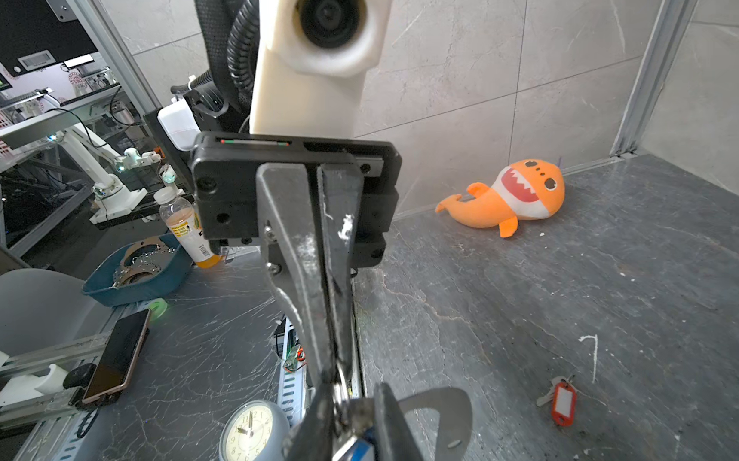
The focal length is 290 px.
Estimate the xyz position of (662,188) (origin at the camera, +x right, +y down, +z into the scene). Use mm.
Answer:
(572, -77, 604)

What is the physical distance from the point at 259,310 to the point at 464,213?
458 millimetres

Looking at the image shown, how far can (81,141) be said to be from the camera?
2.938 feet

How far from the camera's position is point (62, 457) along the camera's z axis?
42.5 cm

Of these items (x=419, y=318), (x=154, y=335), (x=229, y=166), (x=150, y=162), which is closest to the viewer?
(x=229, y=166)

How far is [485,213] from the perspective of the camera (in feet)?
1.93

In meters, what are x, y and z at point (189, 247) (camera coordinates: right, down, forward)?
(-0.426, 0.036, 0.658)

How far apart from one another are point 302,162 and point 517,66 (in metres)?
0.67

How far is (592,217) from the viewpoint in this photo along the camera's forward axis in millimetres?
583

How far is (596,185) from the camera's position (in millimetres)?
649

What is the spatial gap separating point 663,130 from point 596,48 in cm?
23.7

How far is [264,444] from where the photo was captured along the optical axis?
346 mm

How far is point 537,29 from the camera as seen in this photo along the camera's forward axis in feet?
1.95

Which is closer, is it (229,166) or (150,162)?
(229,166)

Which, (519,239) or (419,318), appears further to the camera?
(519,239)

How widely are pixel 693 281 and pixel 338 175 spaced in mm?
599

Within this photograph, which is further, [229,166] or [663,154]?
[663,154]

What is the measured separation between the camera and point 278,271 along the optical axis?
138 millimetres

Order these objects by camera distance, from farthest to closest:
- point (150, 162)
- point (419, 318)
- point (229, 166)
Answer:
1. point (150, 162)
2. point (419, 318)
3. point (229, 166)

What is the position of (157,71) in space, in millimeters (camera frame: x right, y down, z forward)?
(-401, -281, 522)

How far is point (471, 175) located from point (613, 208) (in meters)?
0.29

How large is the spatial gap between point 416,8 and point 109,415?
86.1 cm

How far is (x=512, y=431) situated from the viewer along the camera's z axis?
35.9cm
